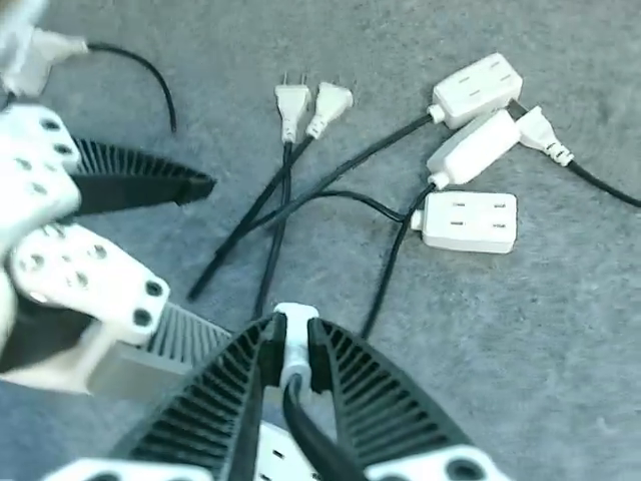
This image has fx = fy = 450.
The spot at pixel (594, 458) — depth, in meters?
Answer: 0.221 m.
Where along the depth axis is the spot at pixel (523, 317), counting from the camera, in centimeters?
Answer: 24.9 cm.
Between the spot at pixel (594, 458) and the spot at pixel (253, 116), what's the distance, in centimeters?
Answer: 28.5 cm.
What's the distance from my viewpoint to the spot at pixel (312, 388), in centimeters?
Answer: 11.9 cm.
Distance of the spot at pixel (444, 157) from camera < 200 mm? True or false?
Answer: False.
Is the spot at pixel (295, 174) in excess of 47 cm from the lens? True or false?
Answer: False.
